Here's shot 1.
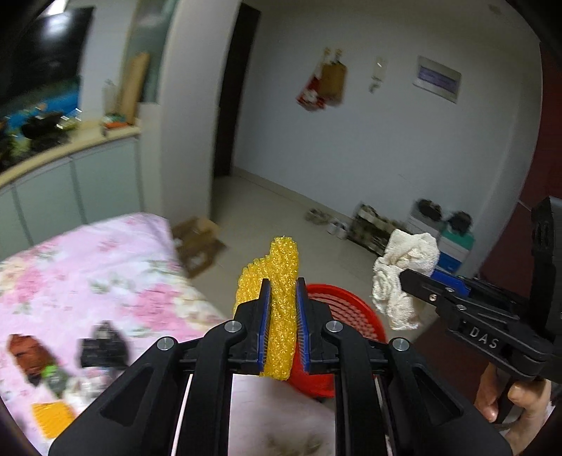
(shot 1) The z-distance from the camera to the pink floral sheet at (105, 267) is 278 mm.
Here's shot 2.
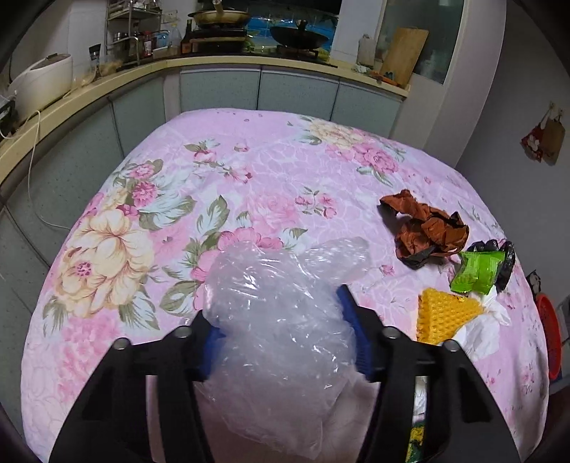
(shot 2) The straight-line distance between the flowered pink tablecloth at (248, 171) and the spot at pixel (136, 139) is 656 mm.
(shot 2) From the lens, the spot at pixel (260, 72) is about 751 mm away.
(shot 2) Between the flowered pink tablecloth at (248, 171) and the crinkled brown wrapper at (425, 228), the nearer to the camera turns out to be the crinkled brown wrapper.
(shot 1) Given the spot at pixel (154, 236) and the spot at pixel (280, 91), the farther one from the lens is the spot at pixel (280, 91).
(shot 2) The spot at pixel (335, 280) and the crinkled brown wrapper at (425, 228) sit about 96 mm from each other.
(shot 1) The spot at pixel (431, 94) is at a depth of 1110 mm.
